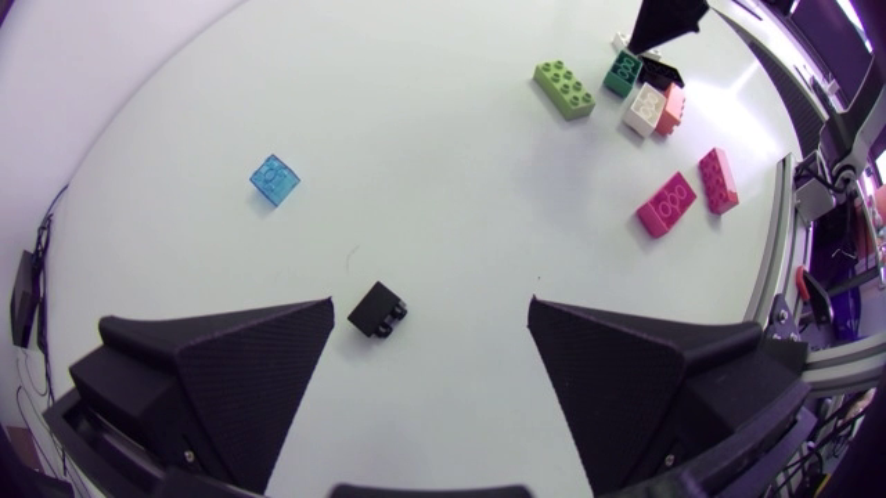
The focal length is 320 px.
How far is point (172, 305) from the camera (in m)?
0.219
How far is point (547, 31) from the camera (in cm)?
31.5
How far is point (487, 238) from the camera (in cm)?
22.8
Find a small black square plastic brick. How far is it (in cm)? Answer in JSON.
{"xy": [377, 310], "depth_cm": 18.4}
